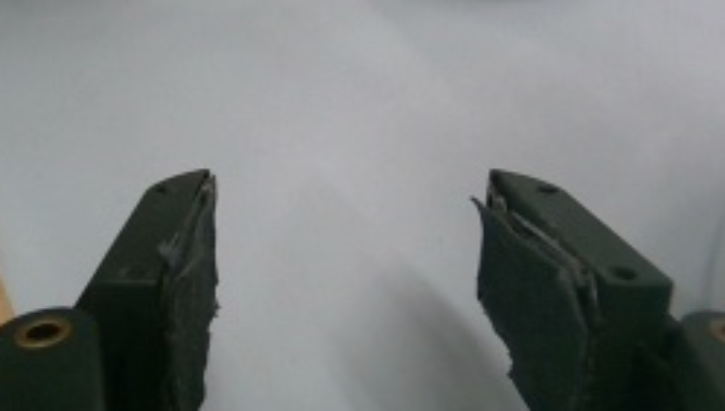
**Question:** Distance of point <208, 30> from the lens in centimetres?
**Answer:** 19.5cm.

**Question:** Point <583, 123> — depth in centimetres?
**Answer:** 15.7cm.

**Question:** How far does the camera sit from point <24, 342> in centimetres?
**Answer:** 6.2cm.

